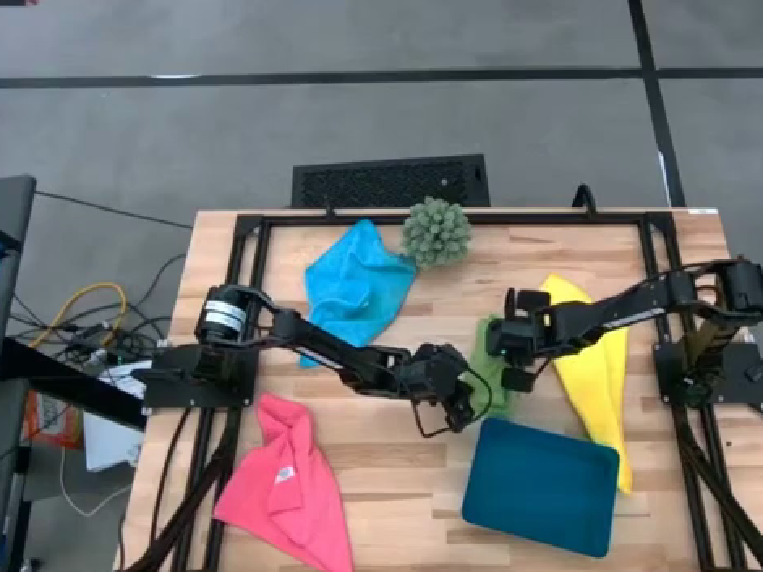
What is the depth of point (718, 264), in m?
0.70
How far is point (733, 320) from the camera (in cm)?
67.9
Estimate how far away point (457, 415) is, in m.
0.90
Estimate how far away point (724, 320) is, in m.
0.68
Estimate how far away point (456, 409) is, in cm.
91.0
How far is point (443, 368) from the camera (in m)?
0.84
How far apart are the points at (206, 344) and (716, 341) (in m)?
0.76
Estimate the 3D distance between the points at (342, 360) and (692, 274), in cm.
51.5
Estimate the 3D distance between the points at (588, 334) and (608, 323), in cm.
3.8
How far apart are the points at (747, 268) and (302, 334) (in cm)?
61.0
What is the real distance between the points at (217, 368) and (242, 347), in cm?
23.6
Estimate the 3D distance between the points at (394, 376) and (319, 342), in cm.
14.9
